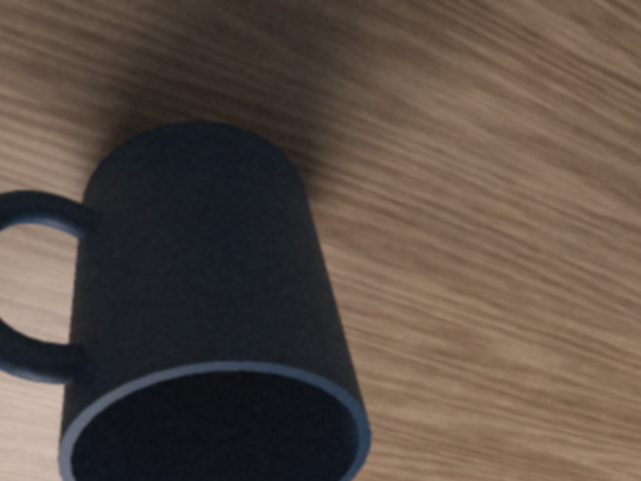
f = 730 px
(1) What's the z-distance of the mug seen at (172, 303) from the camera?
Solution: 16.6 cm
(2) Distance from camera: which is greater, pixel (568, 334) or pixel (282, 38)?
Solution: Pixel (568, 334)
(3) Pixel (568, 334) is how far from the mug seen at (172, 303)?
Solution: 21.8 cm
